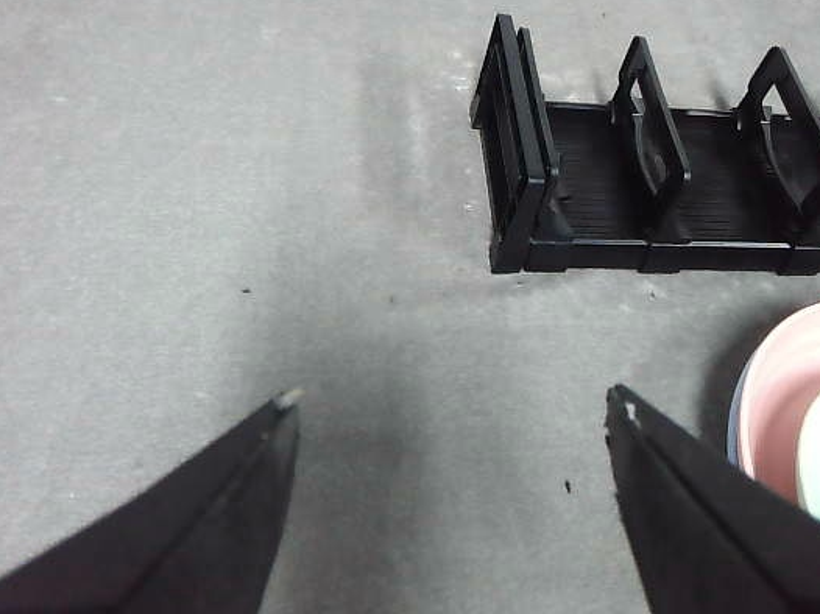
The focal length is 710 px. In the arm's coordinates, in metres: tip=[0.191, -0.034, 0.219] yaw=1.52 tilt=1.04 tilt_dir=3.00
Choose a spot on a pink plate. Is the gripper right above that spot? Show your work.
Pink plate: pixel (817, 365)
Going straight down, the gripper lands: below the image
Error right in the image ≈ 0.215 m
Error up in the image ≈ 0.124 m
Image right, in the arm's axes = (cos(yaw), sin(yaw)) = (cos(1.52), sin(1.52)) = (0.051, 0.999)
Image up, in the arm's axes = (-sin(yaw), cos(yaw)) = (-0.999, 0.051)
Move = error right × image right + error up × image up = 0.215 × (0.051, 0.999) + 0.124 × (-0.999, 0.051) = (-0.113, 0.221) m
Target = tip + move = (0.191, -0.034) + (-0.113, 0.221) = (0.078, 0.187) m
Distance to move = √((-0.113)² + 0.221²) = 0.248 m
Lined up (within 0.02 m)? 0.248 ≥ 0.02, so no
